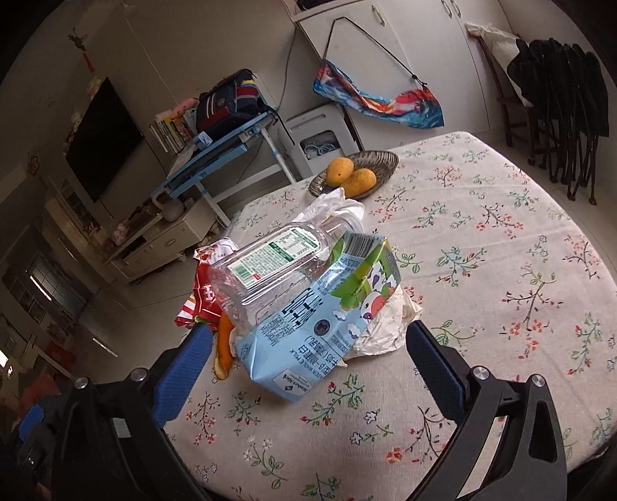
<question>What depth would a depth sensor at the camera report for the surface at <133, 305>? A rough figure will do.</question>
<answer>~68 inches</answer>
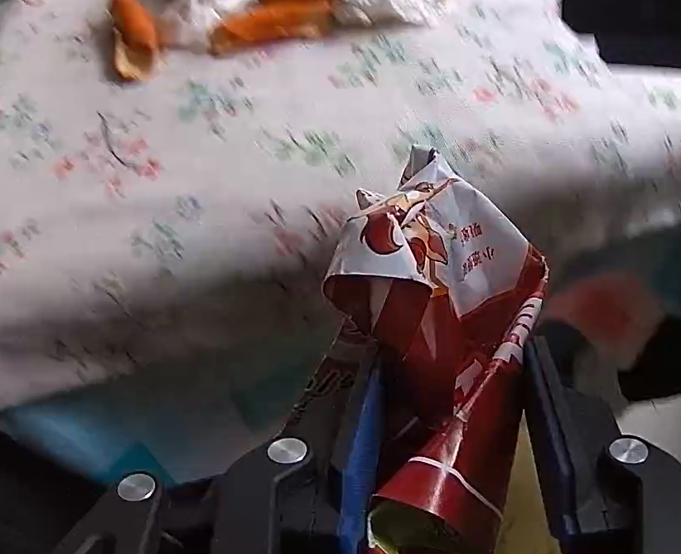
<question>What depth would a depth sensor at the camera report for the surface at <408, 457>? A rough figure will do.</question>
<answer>~4 inches</answer>
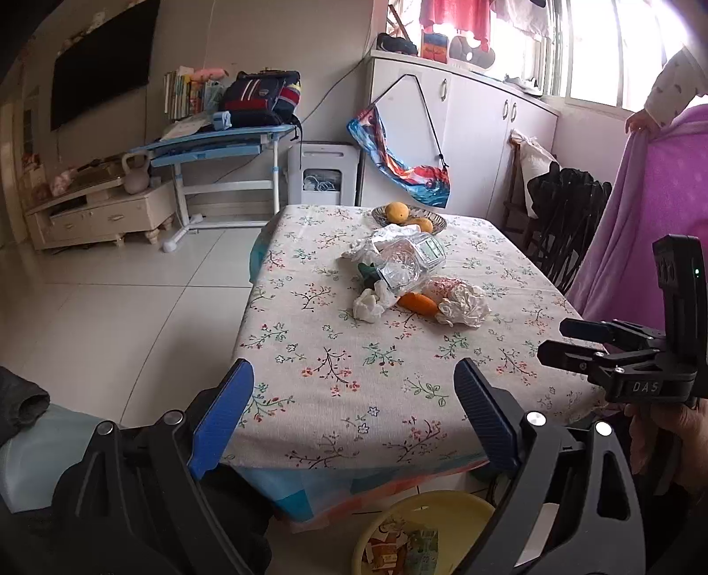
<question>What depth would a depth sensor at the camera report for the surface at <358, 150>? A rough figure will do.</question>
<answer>~49 inches</answer>
